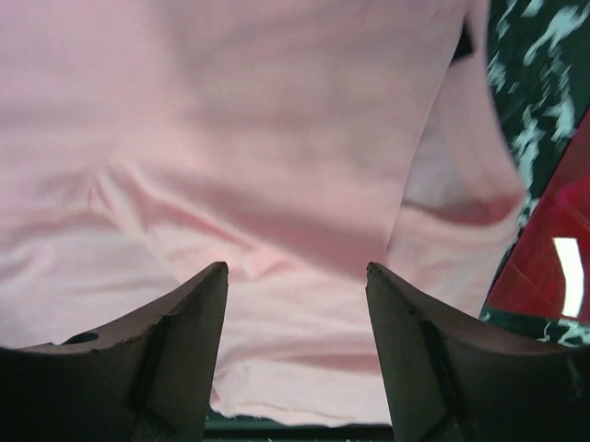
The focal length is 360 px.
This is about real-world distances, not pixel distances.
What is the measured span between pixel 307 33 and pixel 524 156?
11.6 cm

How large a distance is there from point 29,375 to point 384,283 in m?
0.098

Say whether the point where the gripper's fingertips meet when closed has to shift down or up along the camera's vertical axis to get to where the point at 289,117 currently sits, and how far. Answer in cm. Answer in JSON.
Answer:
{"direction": "up", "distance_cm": 7.2}

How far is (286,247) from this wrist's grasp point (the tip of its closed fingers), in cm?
7.3

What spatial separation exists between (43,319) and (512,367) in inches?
14.91

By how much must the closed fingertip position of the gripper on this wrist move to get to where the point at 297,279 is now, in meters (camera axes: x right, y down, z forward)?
(0.001, 0.016, 0.088)

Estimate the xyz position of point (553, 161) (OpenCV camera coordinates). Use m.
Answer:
(0.121, -0.030, 0.169)

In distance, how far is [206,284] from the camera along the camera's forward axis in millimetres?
119

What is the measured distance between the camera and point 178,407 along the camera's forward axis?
3.59 inches

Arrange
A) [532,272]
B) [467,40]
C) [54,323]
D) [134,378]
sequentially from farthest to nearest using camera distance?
[54,323]
[532,272]
[467,40]
[134,378]

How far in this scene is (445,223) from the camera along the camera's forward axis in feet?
0.634

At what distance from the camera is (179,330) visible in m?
0.092

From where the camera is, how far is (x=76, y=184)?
220 mm

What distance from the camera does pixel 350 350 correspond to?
272mm

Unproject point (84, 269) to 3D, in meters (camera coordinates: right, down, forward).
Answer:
(-0.161, 0.033, 0.268)

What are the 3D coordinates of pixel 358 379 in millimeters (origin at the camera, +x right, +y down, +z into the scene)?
(48, 126, 293)

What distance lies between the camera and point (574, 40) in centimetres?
14.2

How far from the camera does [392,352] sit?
4.33 inches

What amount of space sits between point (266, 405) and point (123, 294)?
0.169 meters

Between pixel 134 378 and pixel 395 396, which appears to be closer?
pixel 134 378

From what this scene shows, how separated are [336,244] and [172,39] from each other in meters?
0.136

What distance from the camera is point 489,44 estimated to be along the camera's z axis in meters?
0.147

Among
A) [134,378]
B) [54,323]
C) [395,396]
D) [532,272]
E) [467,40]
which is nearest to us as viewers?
[134,378]

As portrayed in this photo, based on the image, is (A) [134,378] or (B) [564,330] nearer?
(A) [134,378]

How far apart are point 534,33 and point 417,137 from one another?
0.193 ft

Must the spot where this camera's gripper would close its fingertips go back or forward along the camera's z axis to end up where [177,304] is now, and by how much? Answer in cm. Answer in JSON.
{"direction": "back", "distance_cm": 4.9}

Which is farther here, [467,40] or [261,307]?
[261,307]
